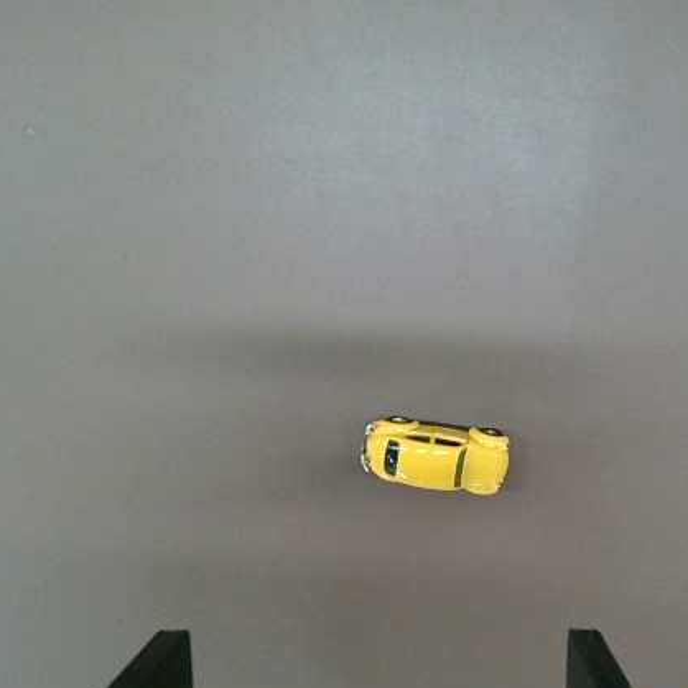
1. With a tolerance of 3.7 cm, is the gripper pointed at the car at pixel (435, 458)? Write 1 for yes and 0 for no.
1
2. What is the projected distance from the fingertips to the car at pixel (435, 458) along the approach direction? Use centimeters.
Close to 29.0 cm.
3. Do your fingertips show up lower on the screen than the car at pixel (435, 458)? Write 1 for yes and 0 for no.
1.
